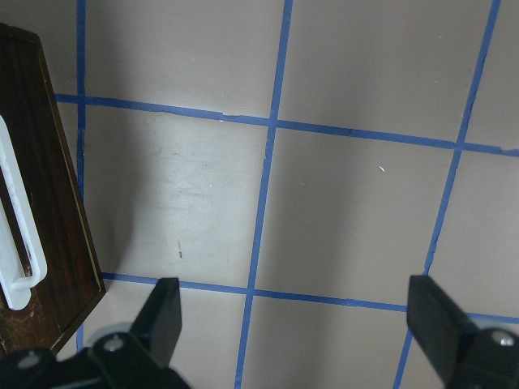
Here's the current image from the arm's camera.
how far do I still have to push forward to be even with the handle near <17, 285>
16.3 centimetres
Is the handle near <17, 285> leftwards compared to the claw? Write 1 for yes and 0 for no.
1
